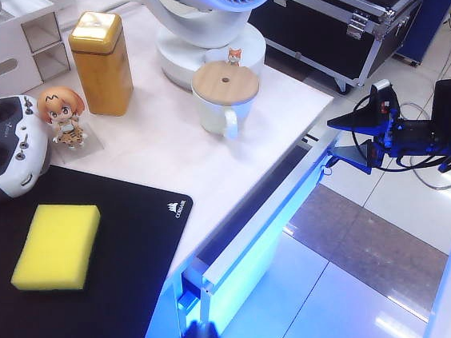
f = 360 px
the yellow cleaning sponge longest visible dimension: 10.1 centimetres.
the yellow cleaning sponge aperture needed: 7.2 centimetres.
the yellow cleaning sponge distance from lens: 40.1 centimetres.
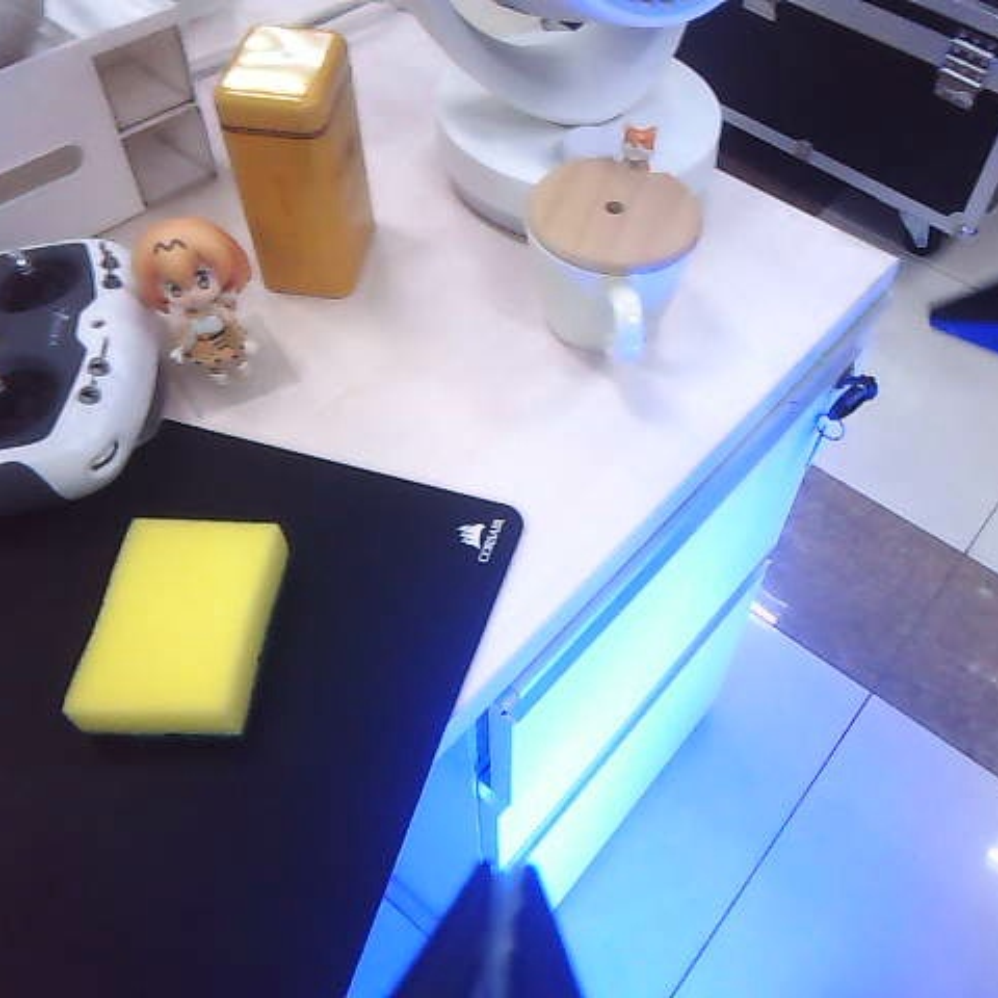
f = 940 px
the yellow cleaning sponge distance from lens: 40.8 centimetres.
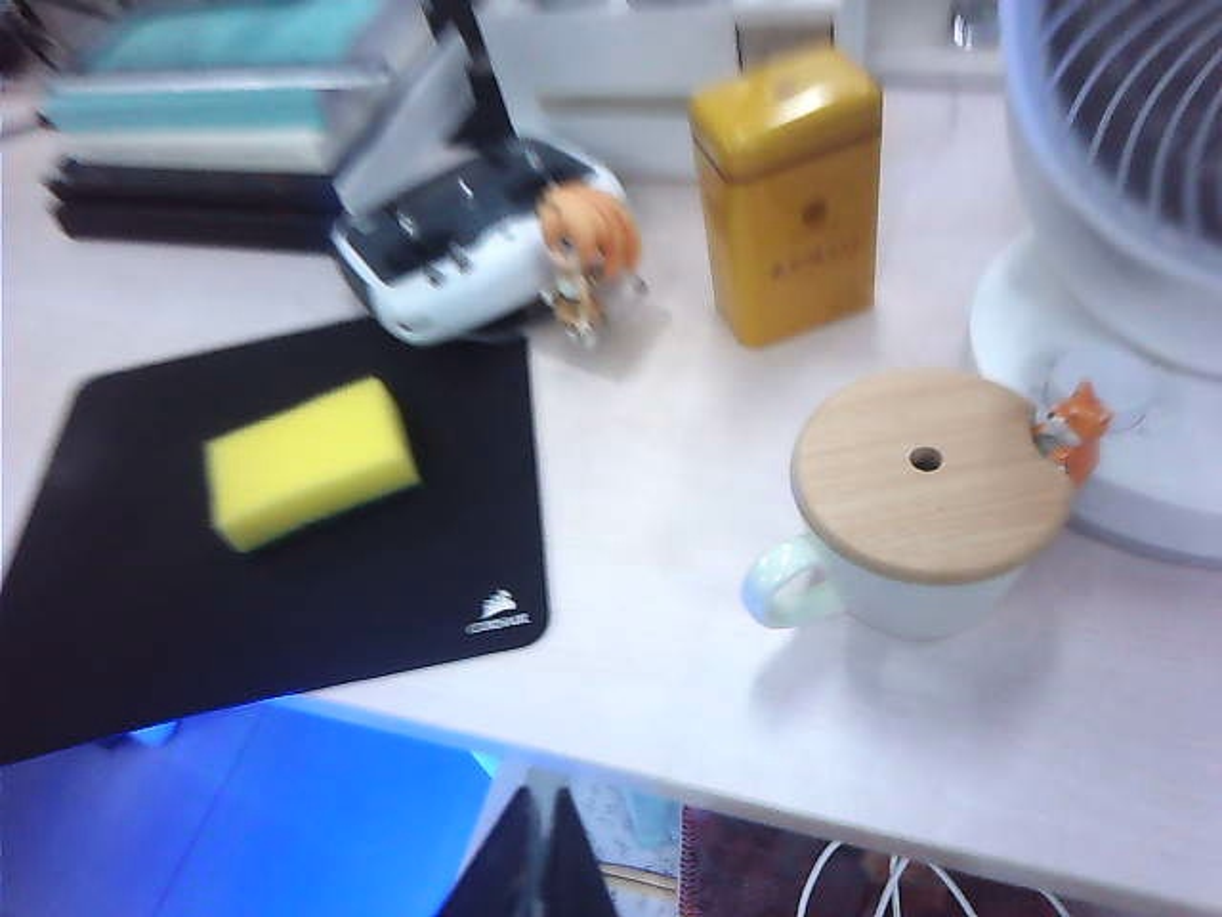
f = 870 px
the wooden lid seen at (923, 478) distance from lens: 33.8 centimetres.
